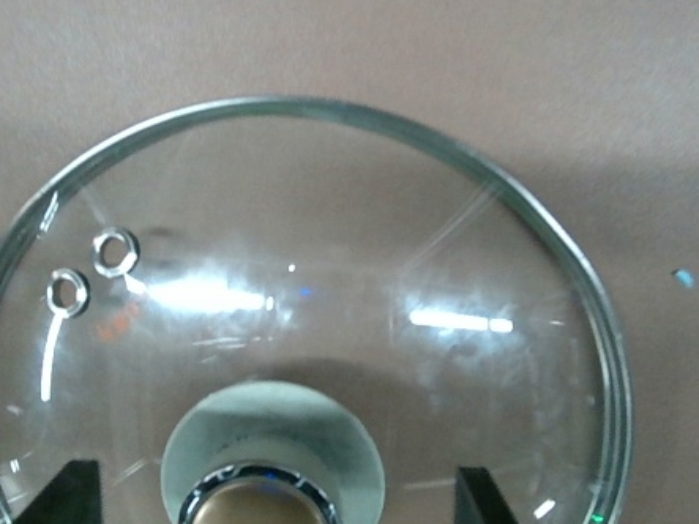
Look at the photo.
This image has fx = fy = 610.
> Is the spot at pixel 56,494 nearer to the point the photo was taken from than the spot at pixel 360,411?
yes
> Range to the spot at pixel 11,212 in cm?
20.5
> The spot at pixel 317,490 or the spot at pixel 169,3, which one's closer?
spot at pixel 317,490
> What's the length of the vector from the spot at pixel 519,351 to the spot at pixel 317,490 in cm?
9.1
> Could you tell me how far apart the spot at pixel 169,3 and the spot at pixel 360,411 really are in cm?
15.2
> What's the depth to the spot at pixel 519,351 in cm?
21.6
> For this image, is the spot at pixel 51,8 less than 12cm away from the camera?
no
